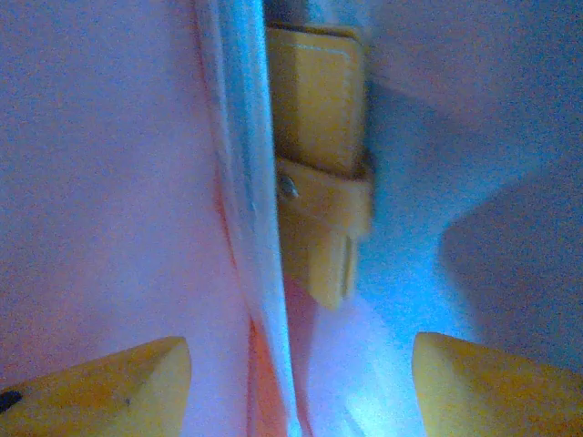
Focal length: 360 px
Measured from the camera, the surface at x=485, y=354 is 3.0 inches away.
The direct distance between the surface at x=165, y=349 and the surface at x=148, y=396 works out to 0.5 inches.
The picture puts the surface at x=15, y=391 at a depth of 2.6 inches.
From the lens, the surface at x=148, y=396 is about 2.8 inches away.
